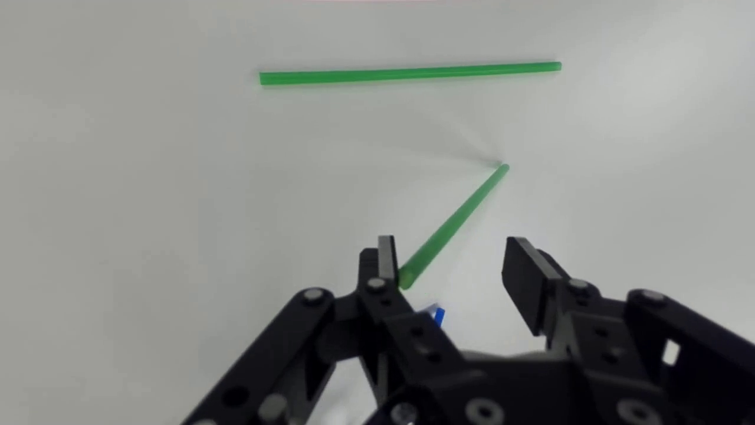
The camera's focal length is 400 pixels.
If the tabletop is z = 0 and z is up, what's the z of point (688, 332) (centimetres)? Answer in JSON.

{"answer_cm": 24.1}

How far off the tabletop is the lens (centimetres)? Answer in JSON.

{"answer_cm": 30.1}

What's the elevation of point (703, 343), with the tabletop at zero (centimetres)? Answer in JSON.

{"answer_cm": 24.6}

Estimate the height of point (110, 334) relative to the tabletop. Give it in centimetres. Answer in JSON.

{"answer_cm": 0.0}

